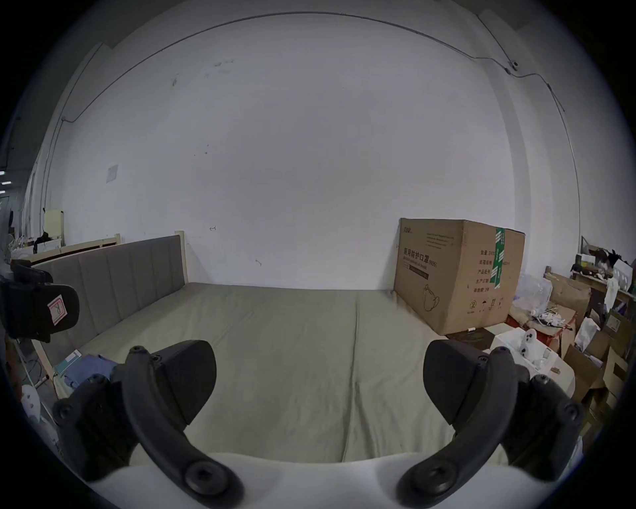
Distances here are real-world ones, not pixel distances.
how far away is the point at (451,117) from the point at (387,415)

1.860 m

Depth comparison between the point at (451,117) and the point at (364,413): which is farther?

the point at (451,117)

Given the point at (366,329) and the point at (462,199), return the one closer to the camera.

the point at (366,329)

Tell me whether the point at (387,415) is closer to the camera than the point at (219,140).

yes

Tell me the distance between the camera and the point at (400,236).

1.166 m

